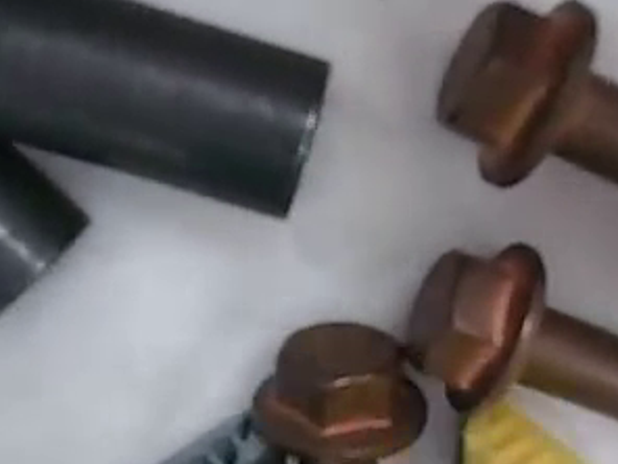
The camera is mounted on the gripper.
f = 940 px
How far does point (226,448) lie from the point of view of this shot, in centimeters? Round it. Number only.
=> 11
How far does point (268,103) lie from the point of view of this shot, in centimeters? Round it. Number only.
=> 9
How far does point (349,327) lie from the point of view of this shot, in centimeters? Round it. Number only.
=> 11
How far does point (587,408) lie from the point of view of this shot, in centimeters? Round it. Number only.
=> 11
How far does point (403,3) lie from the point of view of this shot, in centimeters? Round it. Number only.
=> 11
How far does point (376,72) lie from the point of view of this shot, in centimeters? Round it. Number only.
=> 11
